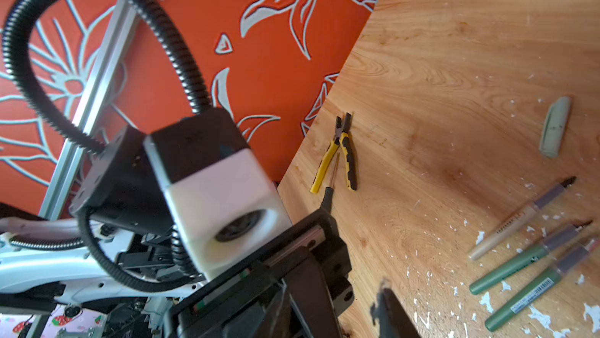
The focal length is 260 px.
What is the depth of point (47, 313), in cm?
29.8
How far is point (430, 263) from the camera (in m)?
0.318
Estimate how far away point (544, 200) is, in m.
0.248
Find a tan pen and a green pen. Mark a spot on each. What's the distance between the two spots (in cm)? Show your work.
Tan pen: at (524, 214), depth: about 25.3 cm
Green pen: at (555, 272), depth: about 22.4 cm
Gap in the image plane: about 4.1 cm
Depth gap = 25.3 - 22.4 = 2.9 cm
Distance = sqrt(gap in the image plane^2 + depth gap^2) = sqrt(4.1^2 + 2.9^2) = 5.0 cm
